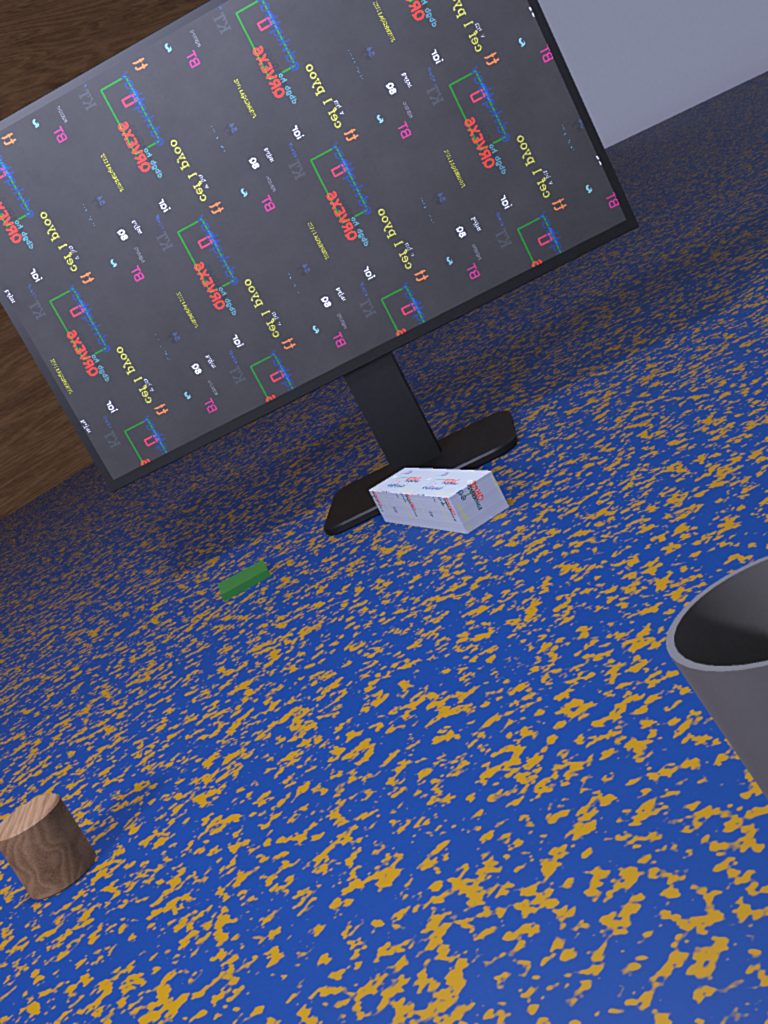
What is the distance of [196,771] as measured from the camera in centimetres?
83.7

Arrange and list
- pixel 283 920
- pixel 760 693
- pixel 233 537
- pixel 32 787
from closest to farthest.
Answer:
1. pixel 760 693
2. pixel 283 920
3. pixel 32 787
4. pixel 233 537

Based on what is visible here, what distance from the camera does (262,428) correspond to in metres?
2.326

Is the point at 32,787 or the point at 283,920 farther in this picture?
the point at 32,787

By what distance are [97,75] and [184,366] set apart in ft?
0.978

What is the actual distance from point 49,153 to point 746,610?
39.18 inches

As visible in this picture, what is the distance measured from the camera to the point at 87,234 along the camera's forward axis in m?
1.266

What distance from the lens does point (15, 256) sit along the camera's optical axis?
127.5cm

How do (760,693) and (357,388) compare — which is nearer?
(760,693)

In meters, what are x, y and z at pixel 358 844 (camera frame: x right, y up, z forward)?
(-0.013, -0.169, 0.629)

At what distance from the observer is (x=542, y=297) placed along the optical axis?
211.3cm

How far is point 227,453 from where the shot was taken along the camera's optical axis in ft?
7.358

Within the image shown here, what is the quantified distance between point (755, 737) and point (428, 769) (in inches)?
11.13

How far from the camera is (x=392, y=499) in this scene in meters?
1.156

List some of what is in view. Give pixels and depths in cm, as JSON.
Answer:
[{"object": "monitor", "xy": [291, 218], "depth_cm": 125.2}, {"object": "tile", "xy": [244, 580], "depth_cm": 124.1}]

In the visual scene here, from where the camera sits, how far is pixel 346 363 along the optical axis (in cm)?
129.0

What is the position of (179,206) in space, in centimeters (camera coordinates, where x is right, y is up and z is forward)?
(-20.7, 30.9, 125.4)

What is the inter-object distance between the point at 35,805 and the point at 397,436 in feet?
2.119
